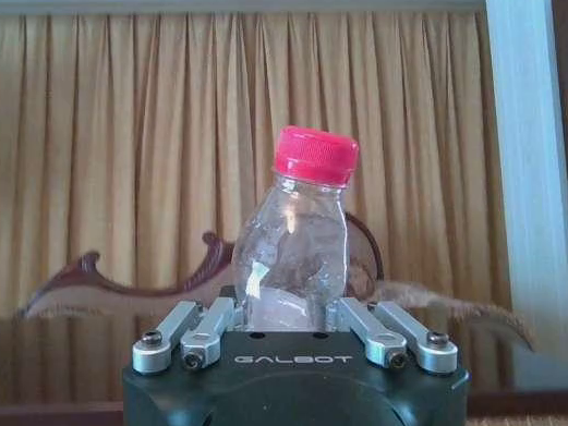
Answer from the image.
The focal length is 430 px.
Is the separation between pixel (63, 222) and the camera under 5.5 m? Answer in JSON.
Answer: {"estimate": true}
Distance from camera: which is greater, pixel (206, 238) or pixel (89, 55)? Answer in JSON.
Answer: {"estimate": "pixel (89, 55)"}
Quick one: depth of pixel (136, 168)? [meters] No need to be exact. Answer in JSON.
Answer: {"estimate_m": 2.5}
